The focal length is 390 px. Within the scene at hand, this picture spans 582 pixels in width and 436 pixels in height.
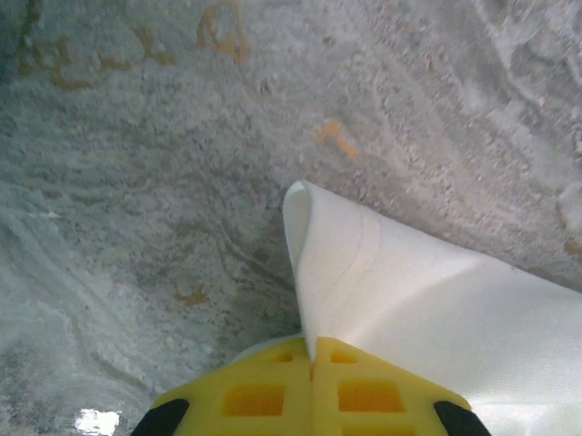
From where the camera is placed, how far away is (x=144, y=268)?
0.112 m

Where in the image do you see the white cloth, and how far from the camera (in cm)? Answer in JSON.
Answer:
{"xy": [430, 303], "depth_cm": 12.6}

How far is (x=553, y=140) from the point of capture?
0.418ft

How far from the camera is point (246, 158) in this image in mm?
112

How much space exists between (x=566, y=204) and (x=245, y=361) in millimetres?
123

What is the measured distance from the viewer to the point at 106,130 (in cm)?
10.5

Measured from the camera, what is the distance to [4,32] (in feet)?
0.321

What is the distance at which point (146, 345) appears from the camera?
115 mm

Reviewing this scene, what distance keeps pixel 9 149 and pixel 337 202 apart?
0.290 ft

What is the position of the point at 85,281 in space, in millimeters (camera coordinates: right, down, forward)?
(-57, 18, 110)

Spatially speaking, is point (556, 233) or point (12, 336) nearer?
point (12, 336)

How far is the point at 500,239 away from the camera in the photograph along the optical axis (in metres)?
0.130

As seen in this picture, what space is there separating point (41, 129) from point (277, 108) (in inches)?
2.43

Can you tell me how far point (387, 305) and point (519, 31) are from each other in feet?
0.317

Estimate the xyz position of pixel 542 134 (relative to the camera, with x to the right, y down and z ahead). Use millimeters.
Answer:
(84, -28, 126)

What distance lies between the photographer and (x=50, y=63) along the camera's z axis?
10.0 cm

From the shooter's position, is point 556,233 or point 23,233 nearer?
point 23,233
